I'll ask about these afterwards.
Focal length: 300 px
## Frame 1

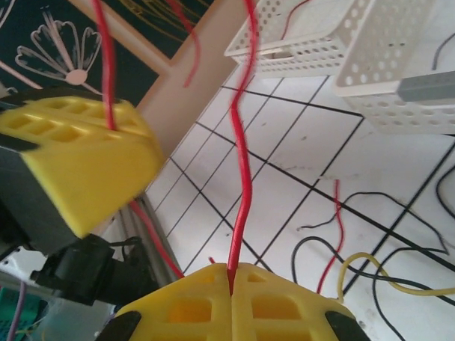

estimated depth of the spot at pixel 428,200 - 23.9 centimeters
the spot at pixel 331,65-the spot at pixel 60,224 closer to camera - the spot at pixel 60,224
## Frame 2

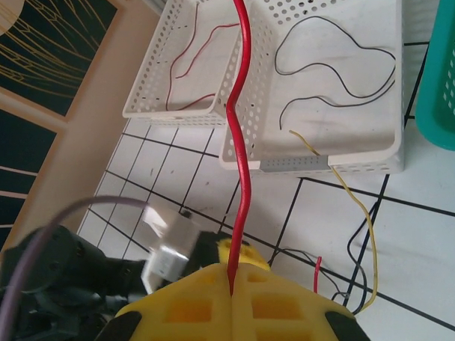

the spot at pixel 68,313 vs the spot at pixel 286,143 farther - the spot at pixel 286,143
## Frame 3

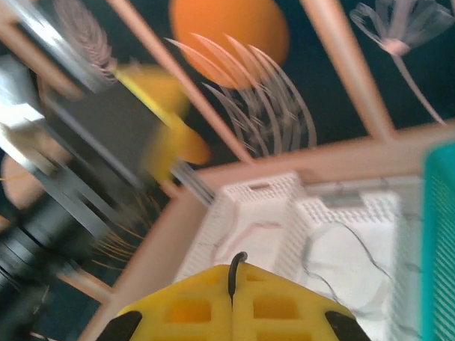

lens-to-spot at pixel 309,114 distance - 60.3 centimeters
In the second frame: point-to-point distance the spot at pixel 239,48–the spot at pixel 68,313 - 40.2 centimeters
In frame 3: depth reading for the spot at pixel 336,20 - 44.7 centimeters
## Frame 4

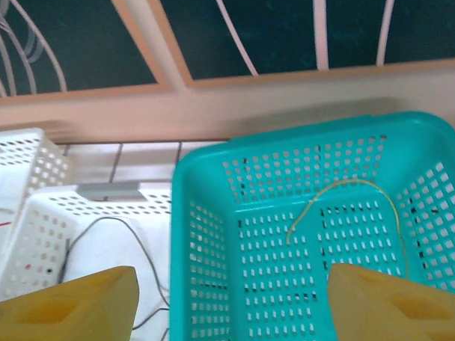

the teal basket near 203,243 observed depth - 30.0 centimeters
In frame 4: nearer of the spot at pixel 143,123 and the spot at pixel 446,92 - the spot at pixel 446,92
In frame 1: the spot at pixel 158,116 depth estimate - 71.4 centimeters
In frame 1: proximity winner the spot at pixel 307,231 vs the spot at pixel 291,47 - the spot at pixel 307,231
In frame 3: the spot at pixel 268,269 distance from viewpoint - 64.5 centimeters
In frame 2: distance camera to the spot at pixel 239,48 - 45.2 centimeters
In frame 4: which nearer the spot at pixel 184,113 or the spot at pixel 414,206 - the spot at pixel 414,206
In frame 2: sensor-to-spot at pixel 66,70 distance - 69.1 centimeters
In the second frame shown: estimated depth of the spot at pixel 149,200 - 57.8 centimeters
